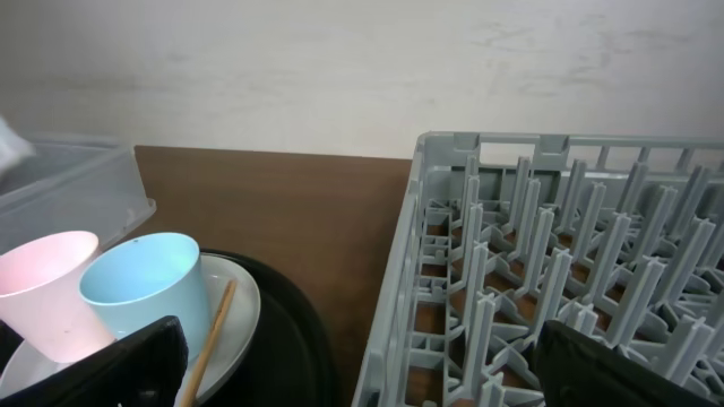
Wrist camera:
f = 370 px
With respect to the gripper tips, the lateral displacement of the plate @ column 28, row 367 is 247mm left.
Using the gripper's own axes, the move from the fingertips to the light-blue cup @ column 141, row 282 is 167mm left, 100mm down and 156mm forward.
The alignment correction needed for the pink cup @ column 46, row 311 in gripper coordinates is 214mm left and 100mm down.
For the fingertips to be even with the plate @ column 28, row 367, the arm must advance 123mm.
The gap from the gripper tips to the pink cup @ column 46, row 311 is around 266mm.
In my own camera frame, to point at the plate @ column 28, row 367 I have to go down.
